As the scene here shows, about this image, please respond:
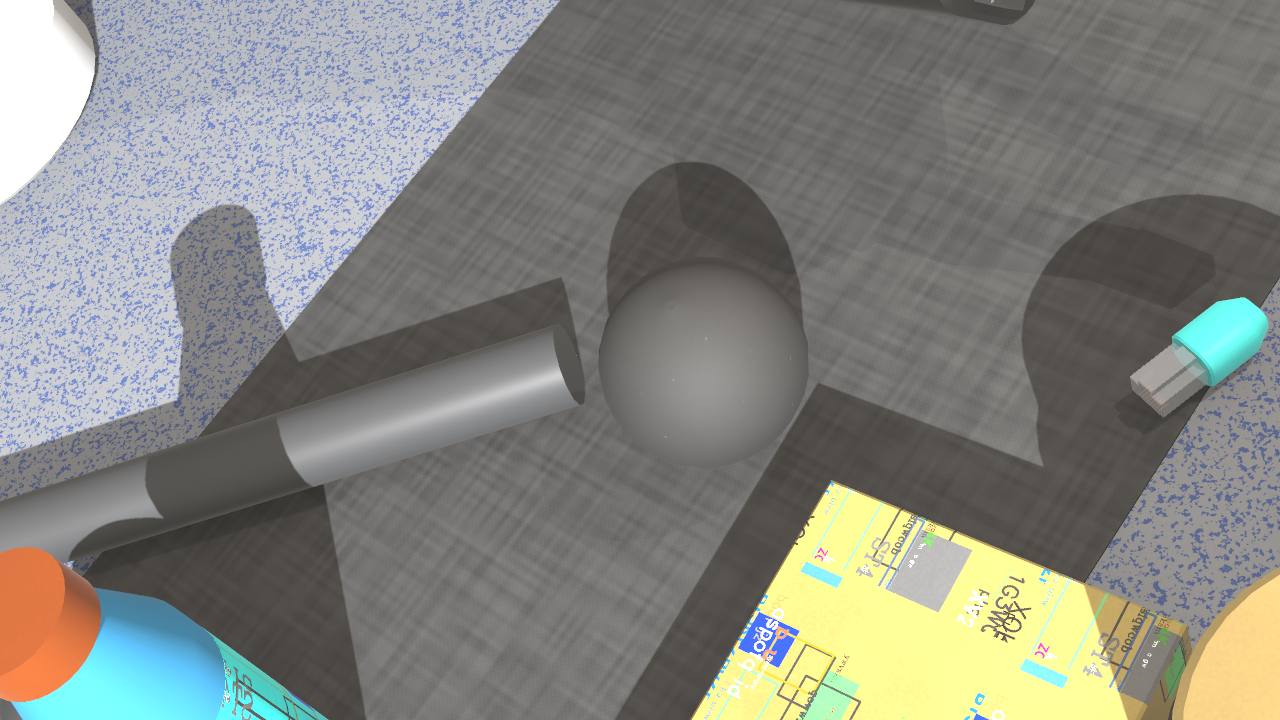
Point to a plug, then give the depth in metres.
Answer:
(1201, 354), 0.428 metres

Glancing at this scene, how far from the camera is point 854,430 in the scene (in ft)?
1.527

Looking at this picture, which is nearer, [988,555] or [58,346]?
[988,555]

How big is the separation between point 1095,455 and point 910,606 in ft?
0.254

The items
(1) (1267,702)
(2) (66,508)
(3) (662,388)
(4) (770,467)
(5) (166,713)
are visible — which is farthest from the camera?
(2) (66,508)

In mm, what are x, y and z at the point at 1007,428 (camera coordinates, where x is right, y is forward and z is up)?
(97, 450, -18)

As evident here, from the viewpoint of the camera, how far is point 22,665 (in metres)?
0.348

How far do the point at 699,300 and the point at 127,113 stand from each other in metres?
0.307

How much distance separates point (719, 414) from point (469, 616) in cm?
9.8

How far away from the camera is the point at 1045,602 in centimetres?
38.3

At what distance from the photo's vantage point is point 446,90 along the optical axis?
1.944 ft

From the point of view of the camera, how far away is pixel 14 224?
63.3 cm

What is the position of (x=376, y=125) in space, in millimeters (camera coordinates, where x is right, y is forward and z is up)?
(-92, 595, 82)

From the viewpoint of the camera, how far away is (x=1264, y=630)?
29.0 cm

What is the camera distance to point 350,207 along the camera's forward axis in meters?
0.578

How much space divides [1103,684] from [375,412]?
8.80 inches

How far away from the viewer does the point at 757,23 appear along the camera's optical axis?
55.8cm

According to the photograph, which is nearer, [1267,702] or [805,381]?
[1267,702]
